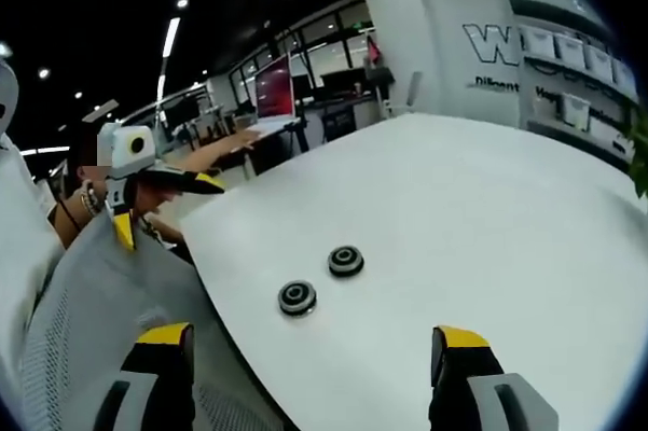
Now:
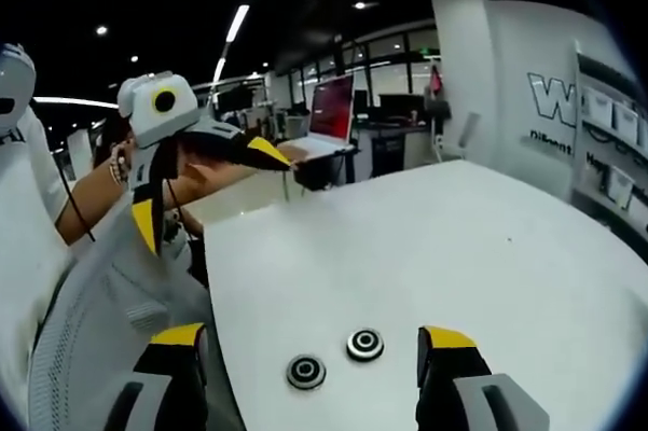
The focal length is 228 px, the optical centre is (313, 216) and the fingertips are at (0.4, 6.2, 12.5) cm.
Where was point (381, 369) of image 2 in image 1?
[365, 283]
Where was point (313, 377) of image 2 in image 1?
[304, 298]
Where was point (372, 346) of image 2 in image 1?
[351, 259]
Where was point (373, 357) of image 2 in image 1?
[355, 269]
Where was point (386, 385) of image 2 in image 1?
[374, 300]
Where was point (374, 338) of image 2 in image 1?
[352, 253]
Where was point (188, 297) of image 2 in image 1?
[172, 276]
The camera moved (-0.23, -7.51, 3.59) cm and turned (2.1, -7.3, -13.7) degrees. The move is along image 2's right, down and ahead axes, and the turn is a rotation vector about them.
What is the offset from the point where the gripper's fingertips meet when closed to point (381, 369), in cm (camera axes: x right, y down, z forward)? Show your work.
In image 1: (365, 283)
Lens distortion: too large to triangulate
Depth ≈ 21.0 cm
Right of the camera ≈ 7.7 cm
Down from the camera ≈ 17.5 cm
From the fingertips = (right, down, depth) - fingertips = (7.7, 17.5, 21.0) - (0.4, 6.2, 12.5) = (7.3, 11.3, 8.5) cm
Between the fingers? no
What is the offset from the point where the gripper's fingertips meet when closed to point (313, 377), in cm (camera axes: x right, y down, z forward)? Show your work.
In image 1: (304, 298)
Lens distortion: too large to triangulate
Depth ≈ 19.6 cm
Right of the camera ≈ 0.0 cm
Down from the camera ≈ 16.9 cm
From the fingertips = (right, down, depth) - fingertips = (0.0, 16.9, 19.6) - (0.4, 6.2, 12.5) = (-0.4, 10.7, 7.1) cm
Between the fingers? no
